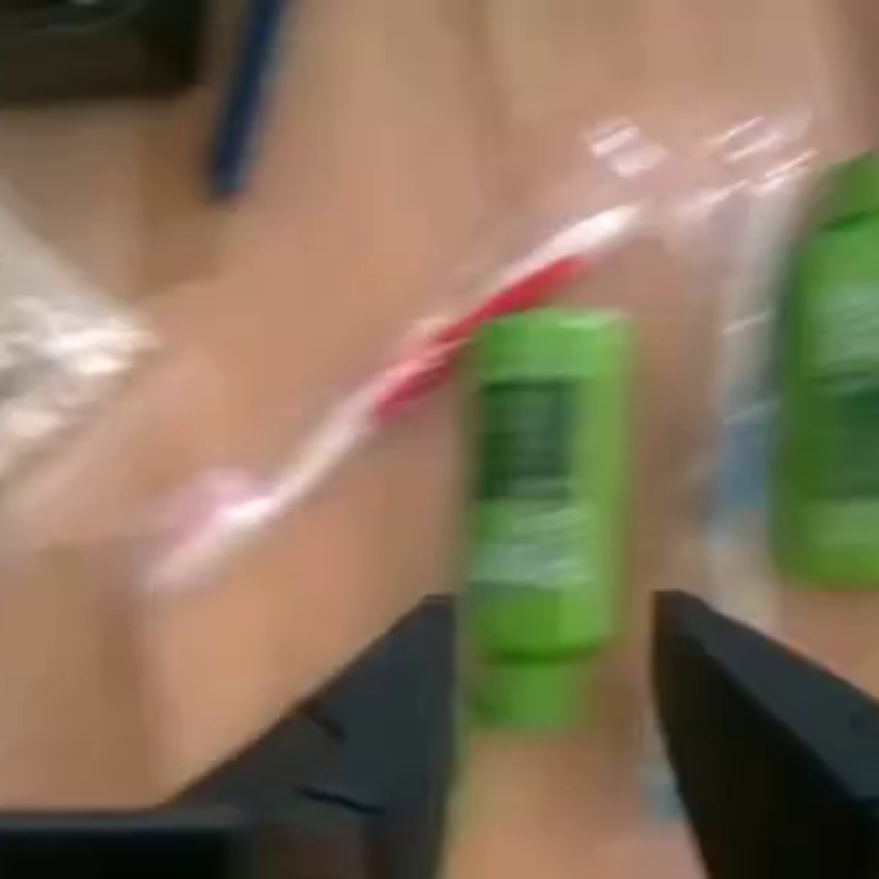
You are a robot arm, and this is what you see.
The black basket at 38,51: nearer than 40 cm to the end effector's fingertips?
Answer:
yes
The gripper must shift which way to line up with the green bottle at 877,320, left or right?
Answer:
right
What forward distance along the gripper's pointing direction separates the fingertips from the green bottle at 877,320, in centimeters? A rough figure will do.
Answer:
about 8 cm
